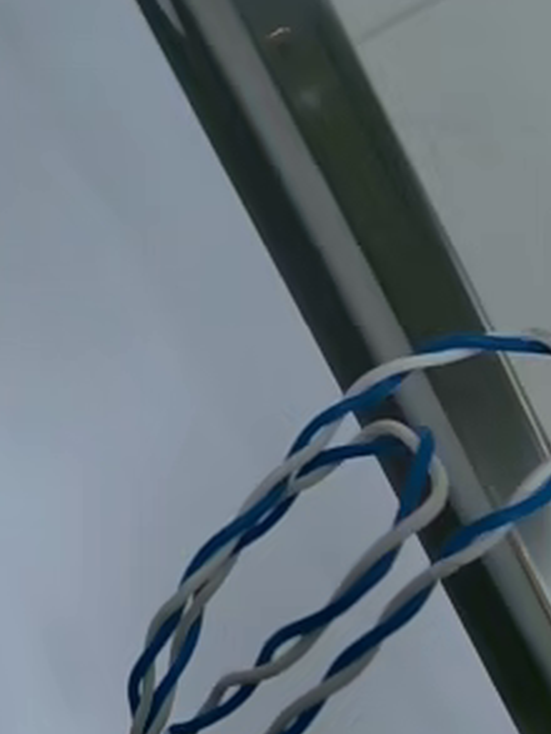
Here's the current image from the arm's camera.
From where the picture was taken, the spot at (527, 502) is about 6.4 inches away.
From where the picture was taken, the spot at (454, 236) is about 7.2 inches away.
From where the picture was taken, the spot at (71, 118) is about 6.7 inches away.
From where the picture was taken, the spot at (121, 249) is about 6.9 inches away.
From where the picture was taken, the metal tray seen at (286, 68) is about 5.8 inches away.
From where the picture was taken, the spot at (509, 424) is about 6.4 inches away.
